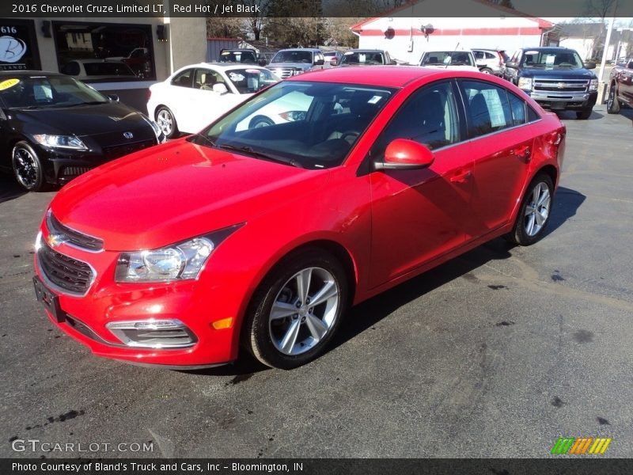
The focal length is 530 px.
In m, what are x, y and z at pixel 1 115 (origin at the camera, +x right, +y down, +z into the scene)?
(-4.10, -1.58, 6.93)

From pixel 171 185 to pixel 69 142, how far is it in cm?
424

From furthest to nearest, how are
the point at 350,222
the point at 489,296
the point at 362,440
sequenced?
the point at 489,296, the point at 350,222, the point at 362,440

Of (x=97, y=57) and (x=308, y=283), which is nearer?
(x=308, y=283)

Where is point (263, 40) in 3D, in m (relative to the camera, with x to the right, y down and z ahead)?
(-4.91, -18.08, 49.06)

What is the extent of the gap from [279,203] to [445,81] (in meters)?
1.84

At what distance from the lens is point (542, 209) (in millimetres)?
5203

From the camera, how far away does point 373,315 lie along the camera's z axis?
12.6 feet

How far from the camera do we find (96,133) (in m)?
6.81

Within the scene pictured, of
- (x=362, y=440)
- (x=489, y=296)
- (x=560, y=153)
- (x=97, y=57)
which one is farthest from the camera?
(x=97, y=57)

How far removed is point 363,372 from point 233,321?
89 cm

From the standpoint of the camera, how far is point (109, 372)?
121 inches

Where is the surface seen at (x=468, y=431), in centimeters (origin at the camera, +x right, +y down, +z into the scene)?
(76, 97, 267)

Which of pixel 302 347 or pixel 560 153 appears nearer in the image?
pixel 302 347

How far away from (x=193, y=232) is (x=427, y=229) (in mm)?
1741

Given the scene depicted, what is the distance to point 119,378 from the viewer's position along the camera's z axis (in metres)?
3.03

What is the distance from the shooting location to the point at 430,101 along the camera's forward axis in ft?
12.4

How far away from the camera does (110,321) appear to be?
2.62 meters

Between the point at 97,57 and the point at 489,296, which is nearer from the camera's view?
the point at 489,296

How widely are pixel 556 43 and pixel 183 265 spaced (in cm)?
6426

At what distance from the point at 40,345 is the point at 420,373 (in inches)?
92.7

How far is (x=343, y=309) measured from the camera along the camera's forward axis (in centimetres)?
330

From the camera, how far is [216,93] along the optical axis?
10.3 m
